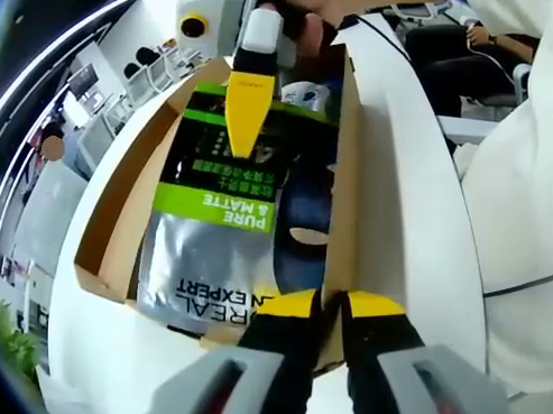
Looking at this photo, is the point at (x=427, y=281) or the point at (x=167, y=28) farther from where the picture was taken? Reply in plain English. The point at (x=167, y=28) is the more distant one.
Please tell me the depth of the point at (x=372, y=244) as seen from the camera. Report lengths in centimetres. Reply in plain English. I'd estimate 18.8 cm.
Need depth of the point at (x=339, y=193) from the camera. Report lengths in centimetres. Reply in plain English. Its depth is about 14.2 cm.
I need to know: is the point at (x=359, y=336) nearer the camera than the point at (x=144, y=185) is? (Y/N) Y
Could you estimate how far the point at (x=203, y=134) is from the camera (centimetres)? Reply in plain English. Somewhere near 15.7 cm.
